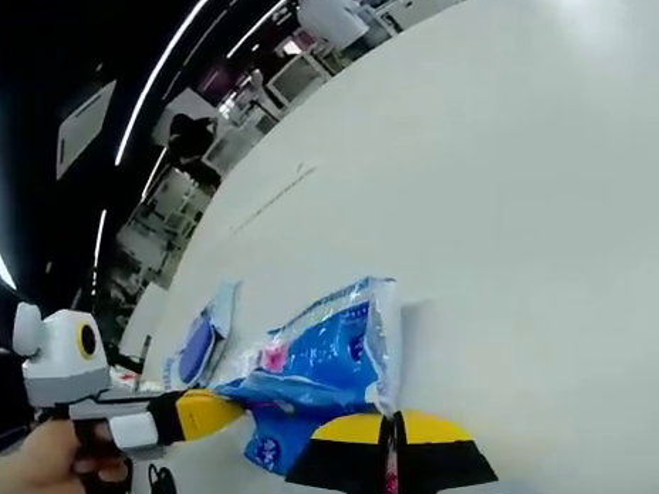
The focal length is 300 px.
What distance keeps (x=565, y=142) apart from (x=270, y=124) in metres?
3.740

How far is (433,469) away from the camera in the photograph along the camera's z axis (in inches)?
2.39

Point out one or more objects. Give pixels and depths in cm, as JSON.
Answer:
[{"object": "pack", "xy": [327, 359], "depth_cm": 13.6}]

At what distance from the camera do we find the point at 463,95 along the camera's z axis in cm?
24.1

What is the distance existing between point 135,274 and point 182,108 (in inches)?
125.14

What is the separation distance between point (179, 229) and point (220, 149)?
98.47 inches

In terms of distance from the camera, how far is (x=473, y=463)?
60 mm

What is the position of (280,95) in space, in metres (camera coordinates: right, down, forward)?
(-0.474, -1.308, 2.354)

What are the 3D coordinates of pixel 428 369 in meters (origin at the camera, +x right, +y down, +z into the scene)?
(0.045, 0.057, 0.125)

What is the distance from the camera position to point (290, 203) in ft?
1.259

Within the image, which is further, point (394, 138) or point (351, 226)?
point (394, 138)

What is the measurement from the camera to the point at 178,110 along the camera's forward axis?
4.826 m

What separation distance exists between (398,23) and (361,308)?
291.2cm

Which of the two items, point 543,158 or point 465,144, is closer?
point 543,158

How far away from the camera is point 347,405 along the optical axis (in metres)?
0.114

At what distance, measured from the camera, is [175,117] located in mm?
2968

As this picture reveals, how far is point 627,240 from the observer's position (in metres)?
0.080

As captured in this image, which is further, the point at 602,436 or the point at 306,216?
the point at 306,216
